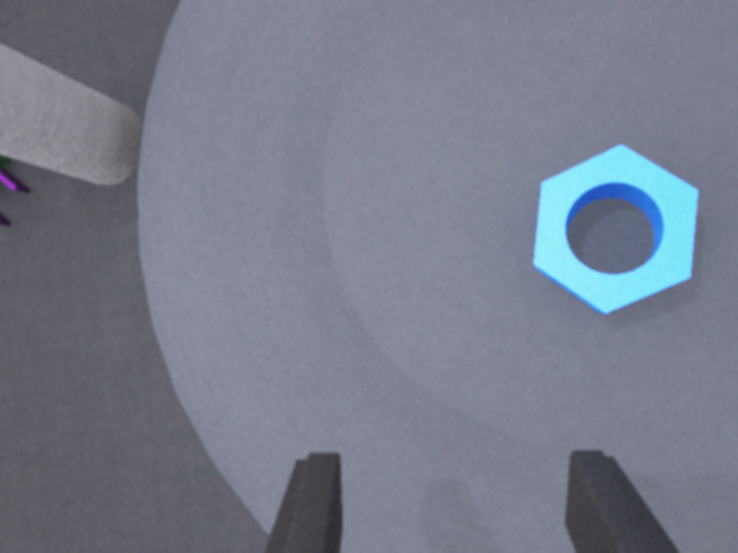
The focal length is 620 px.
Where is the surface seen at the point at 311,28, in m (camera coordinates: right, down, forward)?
(-0.016, -0.070, 0.176)

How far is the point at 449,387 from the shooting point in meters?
0.159

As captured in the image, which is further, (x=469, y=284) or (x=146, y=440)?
(x=146, y=440)

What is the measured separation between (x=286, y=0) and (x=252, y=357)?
0.100m

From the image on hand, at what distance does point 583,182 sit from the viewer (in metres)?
0.137

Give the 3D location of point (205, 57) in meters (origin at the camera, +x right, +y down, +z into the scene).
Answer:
(-0.046, -0.062, 0.179)

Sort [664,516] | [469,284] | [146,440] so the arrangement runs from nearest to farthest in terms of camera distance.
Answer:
[664,516]
[469,284]
[146,440]

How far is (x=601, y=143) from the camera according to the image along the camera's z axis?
0.500ft

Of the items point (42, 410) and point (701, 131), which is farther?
point (42, 410)

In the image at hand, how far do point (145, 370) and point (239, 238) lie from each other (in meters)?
0.055

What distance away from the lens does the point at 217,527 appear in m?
0.182

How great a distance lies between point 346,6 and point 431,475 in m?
0.128

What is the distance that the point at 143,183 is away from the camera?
180 millimetres

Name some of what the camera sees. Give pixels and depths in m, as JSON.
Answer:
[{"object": "cylinder", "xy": [9, 102], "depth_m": 0.155}, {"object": "plate", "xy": [432, 311], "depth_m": 0.162}, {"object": "nut", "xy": [634, 188], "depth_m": 0.135}]

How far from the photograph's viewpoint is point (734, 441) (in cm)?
13.7

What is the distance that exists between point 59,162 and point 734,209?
177 mm

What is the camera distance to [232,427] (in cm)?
16.6

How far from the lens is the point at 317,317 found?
0.556 ft
